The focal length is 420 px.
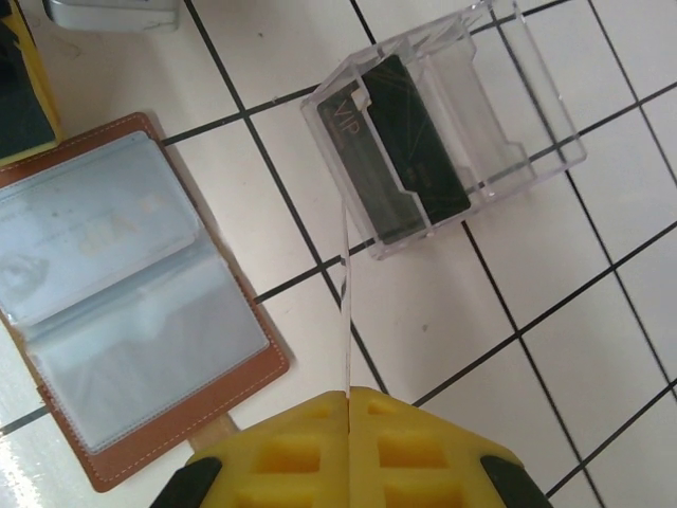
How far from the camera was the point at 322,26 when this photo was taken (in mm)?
263

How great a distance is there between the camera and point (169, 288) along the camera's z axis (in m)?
0.21

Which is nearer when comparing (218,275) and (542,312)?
(218,275)

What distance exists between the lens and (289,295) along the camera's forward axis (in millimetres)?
237

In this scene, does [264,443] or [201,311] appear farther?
[201,311]

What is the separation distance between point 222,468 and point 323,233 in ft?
0.63

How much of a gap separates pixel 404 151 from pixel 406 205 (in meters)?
0.03

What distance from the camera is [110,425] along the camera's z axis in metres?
0.20

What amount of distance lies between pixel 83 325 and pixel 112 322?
13 mm

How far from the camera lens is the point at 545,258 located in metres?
0.29

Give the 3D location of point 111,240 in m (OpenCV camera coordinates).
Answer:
(-0.110, -0.009, 0.202)

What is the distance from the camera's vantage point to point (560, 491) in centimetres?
27.2

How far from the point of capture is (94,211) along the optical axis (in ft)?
0.66

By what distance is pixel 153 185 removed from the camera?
21.0 centimetres

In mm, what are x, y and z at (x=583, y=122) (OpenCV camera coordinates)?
(188, -104, 317)

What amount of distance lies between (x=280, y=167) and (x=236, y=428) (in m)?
0.15

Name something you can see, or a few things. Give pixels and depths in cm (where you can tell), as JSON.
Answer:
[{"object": "clear stand", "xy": [465, 116]}, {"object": "dark card", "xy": [406, 147], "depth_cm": 23.0}, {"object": "pale card", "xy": [345, 307], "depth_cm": 24.5}]

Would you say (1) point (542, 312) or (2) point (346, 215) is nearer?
(2) point (346, 215)
